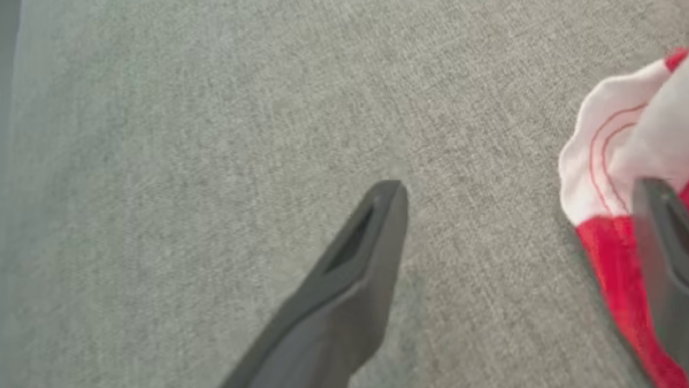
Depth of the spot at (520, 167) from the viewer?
The depth is 12.4 centimetres.
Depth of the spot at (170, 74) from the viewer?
The depth is 19.9 centimetres.
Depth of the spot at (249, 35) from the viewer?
The depth is 19.5 centimetres.
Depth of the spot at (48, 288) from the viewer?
The depth is 16.6 centimetres.
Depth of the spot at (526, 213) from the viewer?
The depth is 11.6 centimetres.
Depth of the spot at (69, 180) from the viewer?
The depth is 18.8 centimetres.
